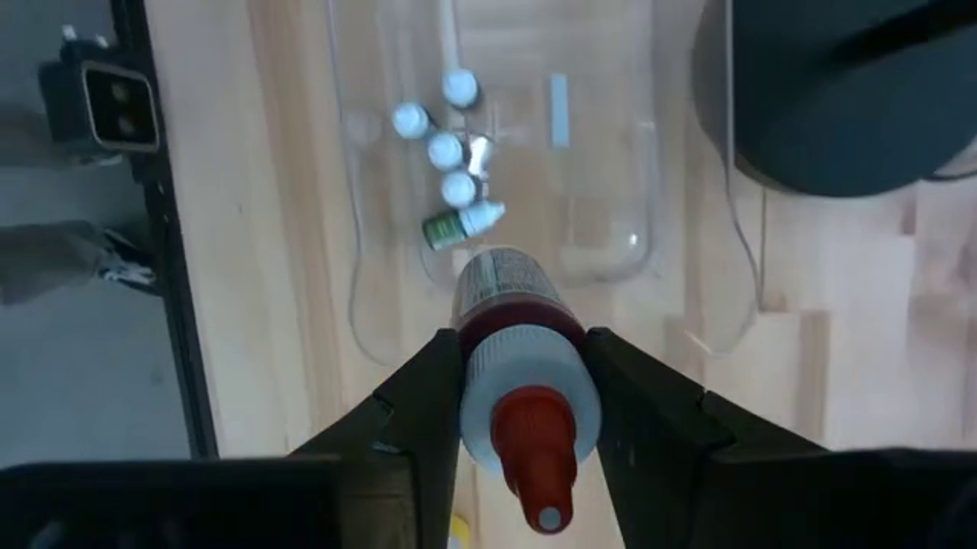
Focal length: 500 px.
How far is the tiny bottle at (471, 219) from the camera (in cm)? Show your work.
True size ≈ 4.9 cm
Endpoints: (424, 237), (504, 207)
Apparent size = √((504 - 424)² + (237 - 207)²) = 85 px
Depth = focal length × true size / apparent size = 500 × 4.9 / 85 = 28.8 cm
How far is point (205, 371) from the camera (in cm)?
33.5
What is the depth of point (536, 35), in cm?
28.1
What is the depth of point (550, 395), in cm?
8.5
